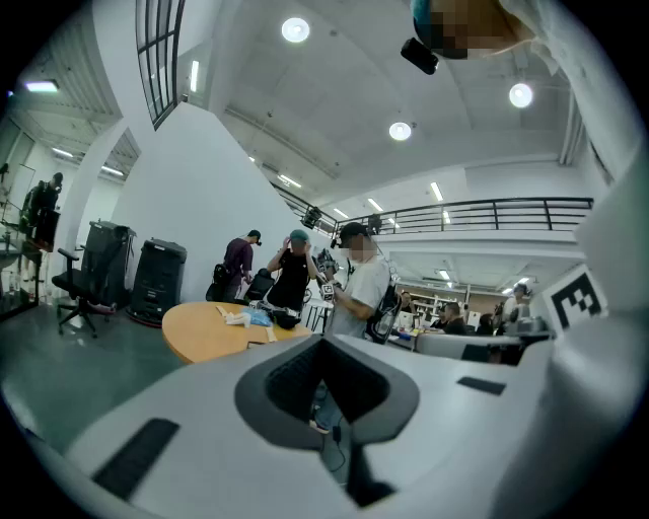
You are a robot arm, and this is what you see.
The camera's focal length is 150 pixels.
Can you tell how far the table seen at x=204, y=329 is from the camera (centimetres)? 61.7cm
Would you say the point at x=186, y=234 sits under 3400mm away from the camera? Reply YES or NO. YES
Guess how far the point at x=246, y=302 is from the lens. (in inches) 90.8in
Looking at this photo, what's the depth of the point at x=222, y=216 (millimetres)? 2237mm
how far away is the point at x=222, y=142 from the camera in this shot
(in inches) 80.8in
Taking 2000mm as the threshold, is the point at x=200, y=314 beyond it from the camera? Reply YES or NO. NO
